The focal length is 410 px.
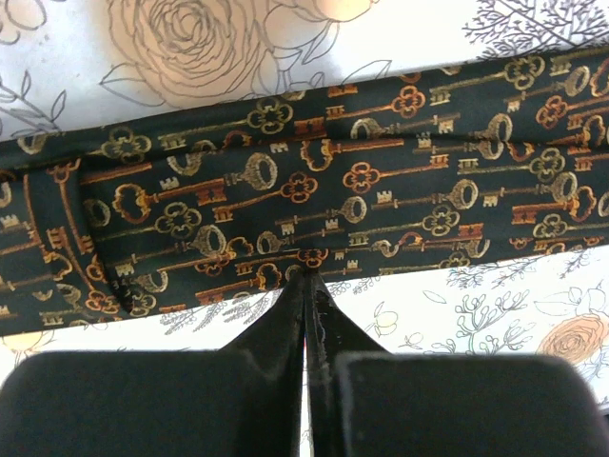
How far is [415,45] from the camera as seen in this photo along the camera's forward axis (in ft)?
0.389

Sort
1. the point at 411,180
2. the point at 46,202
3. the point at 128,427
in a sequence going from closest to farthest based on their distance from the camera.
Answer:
the point at 128,427 < the point at 46,202 < the point at 411,180

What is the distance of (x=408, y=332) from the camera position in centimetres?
17.7

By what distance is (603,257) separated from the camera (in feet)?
0.581

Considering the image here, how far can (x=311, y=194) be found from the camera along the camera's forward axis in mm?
124

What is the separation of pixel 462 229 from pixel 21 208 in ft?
0.430

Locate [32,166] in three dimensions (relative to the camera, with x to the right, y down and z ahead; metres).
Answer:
(-0.071, -0.016, 0.108)

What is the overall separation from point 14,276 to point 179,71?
7.4cm

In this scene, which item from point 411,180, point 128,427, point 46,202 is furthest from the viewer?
point 411,180

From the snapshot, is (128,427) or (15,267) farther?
(15,267)

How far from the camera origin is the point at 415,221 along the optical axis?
5.26 inches

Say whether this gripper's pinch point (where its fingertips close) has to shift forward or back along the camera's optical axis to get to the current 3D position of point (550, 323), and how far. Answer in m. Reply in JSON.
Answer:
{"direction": "forward", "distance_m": 0.043}

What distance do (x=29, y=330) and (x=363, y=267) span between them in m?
0.110

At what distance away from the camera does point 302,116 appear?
11.7cm

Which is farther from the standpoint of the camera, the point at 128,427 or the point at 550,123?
the point at 550,123

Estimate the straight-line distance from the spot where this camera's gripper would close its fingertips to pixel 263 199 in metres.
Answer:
0.042

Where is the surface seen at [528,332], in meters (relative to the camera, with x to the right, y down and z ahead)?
(0.107, 0.050, 0.193)

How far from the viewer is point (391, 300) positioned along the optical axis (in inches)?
6.53

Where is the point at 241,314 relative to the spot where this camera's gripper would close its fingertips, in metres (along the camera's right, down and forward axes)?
(-0.025, 0.012, 0.006)

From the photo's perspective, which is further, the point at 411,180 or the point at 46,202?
the point at 411,180

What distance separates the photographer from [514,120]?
0.127 meters

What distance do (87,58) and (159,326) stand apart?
0.091 meters

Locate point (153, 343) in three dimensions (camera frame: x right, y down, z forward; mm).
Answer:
(-57, 43, 154)

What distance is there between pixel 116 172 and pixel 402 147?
0.264ft

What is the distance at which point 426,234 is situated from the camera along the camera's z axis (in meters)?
0.137

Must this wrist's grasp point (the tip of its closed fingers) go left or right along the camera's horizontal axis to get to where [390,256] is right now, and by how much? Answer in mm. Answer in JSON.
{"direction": "right", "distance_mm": 28}

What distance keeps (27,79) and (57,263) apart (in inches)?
1.90
